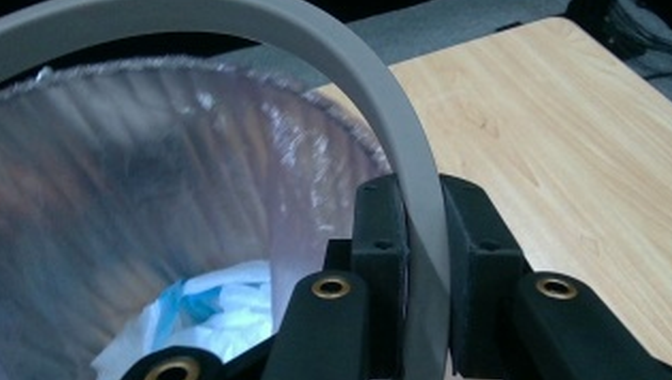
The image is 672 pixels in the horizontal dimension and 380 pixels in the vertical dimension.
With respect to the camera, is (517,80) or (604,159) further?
(517,80)

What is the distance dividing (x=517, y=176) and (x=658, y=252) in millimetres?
136

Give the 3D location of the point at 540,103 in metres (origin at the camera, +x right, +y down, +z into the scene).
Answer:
(0.228, -0.096, 0.500)

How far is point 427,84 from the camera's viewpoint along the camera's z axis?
0.543 metres

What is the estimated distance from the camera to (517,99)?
1.670ft

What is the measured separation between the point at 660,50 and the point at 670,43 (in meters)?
0.032

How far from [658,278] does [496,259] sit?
378mm

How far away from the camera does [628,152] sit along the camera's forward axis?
44.2 centimetres

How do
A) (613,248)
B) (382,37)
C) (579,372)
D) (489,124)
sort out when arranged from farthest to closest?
1. (382,37)
2. (489,124)
3. (613,248)
4. (579,372)

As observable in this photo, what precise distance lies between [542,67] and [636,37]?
3.794 ft

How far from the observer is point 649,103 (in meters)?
0.479

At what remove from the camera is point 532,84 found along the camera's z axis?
521 millimetres

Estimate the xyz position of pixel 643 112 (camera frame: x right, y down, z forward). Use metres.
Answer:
(0.330, -0.084, 0.473)

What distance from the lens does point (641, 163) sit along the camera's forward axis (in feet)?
1.416

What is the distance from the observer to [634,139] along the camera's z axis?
0.451 meters

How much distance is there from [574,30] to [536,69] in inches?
3.89

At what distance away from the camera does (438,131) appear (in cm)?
49.3

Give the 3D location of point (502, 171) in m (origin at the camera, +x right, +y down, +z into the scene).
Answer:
(0.165, -0.018, 0.448)

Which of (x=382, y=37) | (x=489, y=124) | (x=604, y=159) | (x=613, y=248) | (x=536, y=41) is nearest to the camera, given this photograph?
(x=613, y=248)

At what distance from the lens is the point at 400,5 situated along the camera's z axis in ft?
4.609

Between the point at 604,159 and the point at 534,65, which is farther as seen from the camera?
the point at 534,65

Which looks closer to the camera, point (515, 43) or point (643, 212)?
point (643, 212)

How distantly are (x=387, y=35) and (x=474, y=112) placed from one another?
38.76 inches
